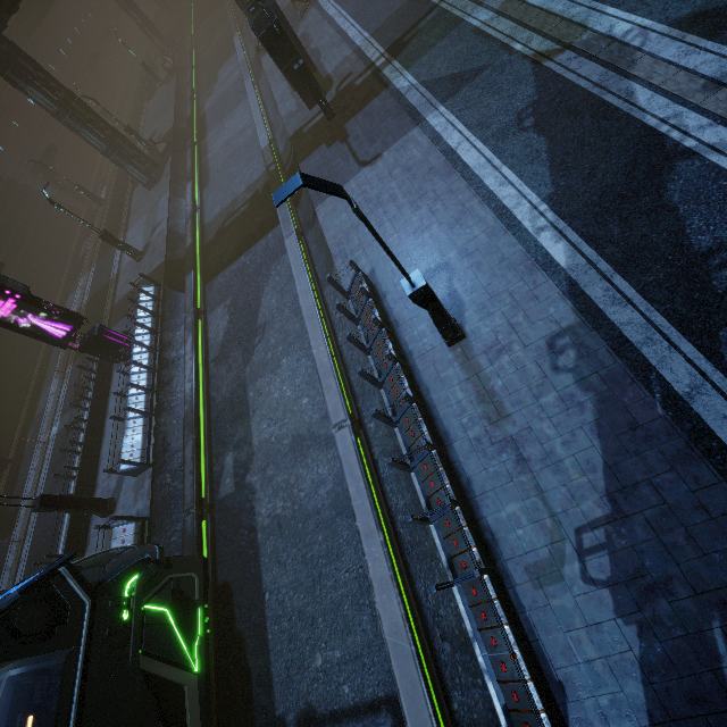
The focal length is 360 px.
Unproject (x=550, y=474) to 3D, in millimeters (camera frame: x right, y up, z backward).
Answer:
(3671, -2176, -7141)

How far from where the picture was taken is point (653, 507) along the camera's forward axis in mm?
6172

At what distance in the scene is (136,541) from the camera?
1264 centimetres

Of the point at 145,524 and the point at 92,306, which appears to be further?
the point at 92,306

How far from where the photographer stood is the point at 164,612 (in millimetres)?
9359

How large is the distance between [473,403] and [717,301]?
16.0 ft

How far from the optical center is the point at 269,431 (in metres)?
13.2

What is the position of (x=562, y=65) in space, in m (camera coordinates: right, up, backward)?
(6.07, 9.08, -11.07)

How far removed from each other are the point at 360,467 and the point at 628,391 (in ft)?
20.7

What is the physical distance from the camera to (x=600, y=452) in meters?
6.85

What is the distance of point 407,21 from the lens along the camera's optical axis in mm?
17281

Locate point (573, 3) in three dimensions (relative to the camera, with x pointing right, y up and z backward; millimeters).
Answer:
(6838, 11730, -11859)

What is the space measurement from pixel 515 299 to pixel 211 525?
12181 mm

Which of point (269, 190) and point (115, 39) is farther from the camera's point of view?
point (115, 39)

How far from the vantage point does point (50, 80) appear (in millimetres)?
24031

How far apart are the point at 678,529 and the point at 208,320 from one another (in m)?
18.7

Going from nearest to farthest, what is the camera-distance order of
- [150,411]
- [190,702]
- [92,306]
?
[190,702]
[150,411]
[92,306]

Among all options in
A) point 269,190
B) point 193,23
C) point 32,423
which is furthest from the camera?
point 193,23

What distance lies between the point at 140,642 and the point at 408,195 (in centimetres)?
1441

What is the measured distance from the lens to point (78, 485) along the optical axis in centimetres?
1542

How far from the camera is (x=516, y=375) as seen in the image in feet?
27.0

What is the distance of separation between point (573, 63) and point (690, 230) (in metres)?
7.12

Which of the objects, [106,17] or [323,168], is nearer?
[323,168]
